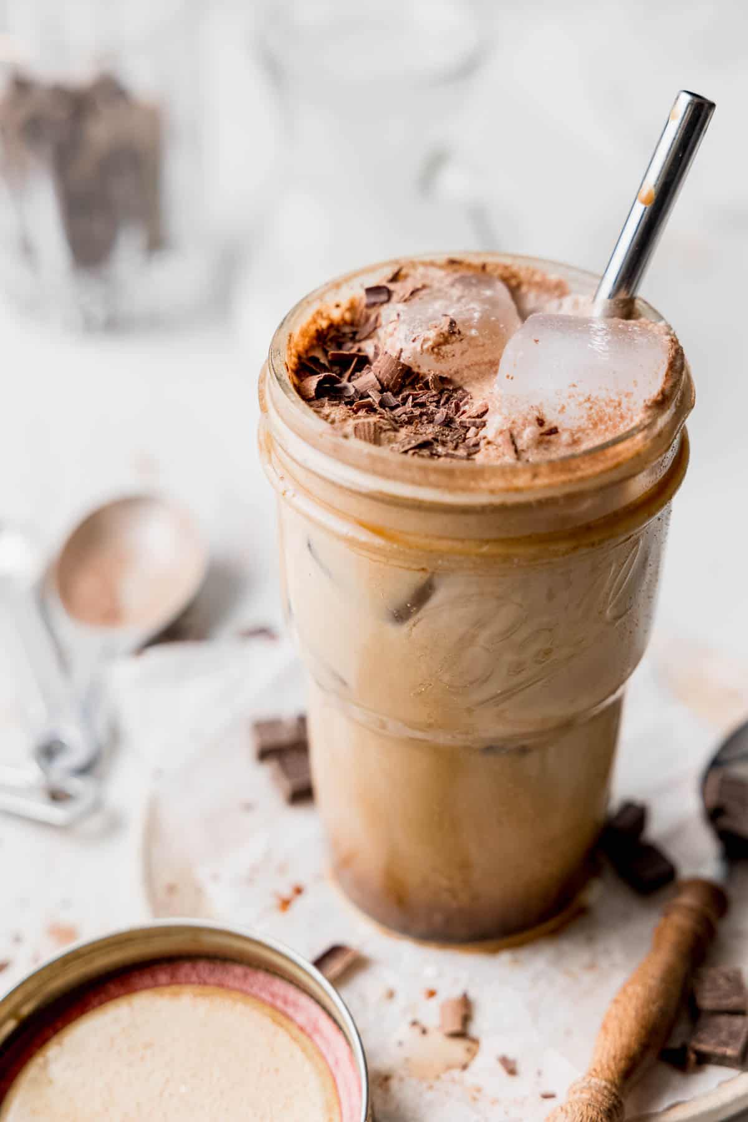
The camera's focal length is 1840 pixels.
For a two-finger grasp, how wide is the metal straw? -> 7 mm.
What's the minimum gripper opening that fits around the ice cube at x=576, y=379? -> 39 mm.
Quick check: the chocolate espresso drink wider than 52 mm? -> Yep.
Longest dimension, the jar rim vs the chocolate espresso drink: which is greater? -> The chocolate espresso drink.
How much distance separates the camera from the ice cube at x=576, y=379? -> 376 mm.
